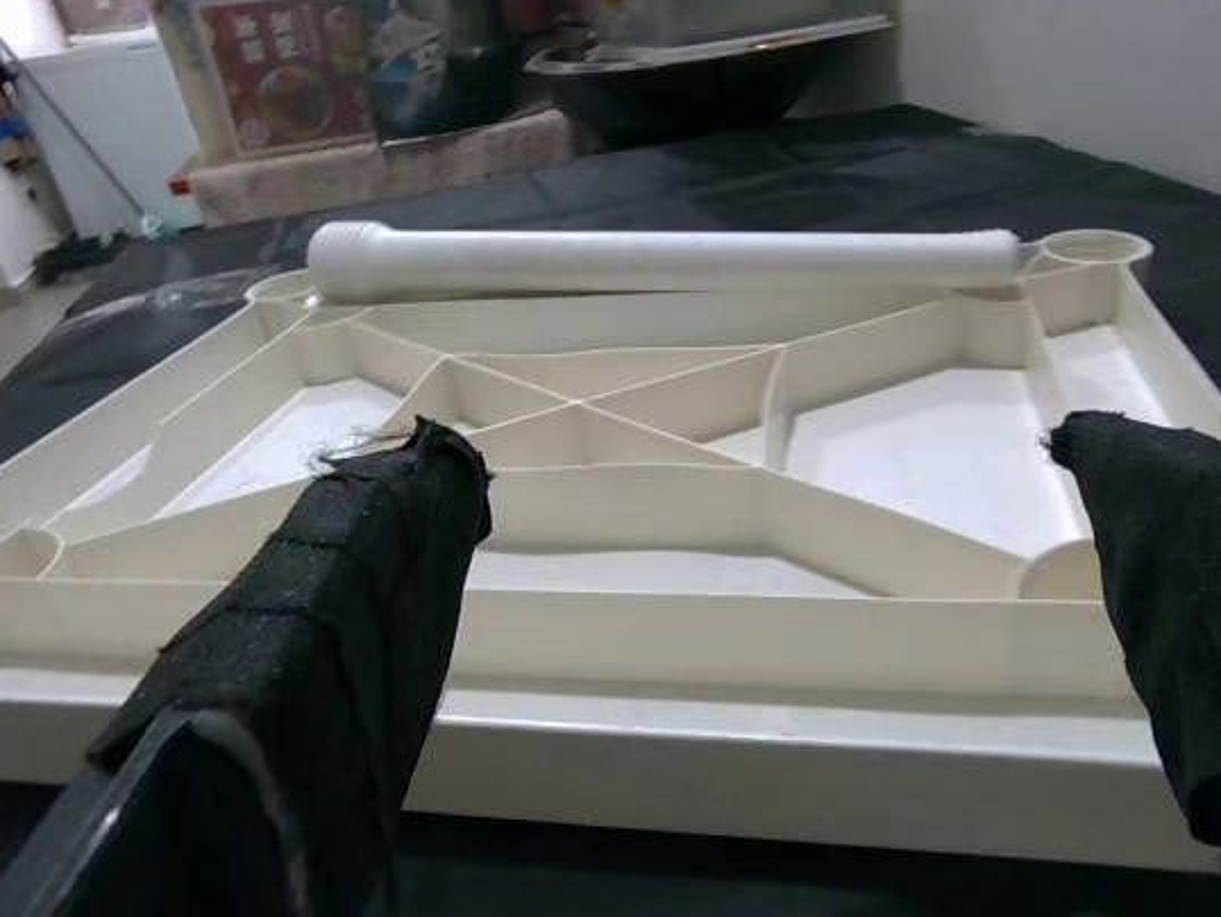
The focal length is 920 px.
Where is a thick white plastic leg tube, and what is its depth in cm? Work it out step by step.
Pixel: (361, 259)
Edge pixels: (309, 263), (1017, 263)
Span in pixels = 1017 - 309 = 708 px
Actual span ≈ 36.3 cm
Depth = focal length × actual span / span in pixels = 920 × 36.3 / 708 = 47.2 cm
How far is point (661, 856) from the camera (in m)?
0.203
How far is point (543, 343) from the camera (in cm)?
45.5
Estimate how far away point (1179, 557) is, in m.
0.081
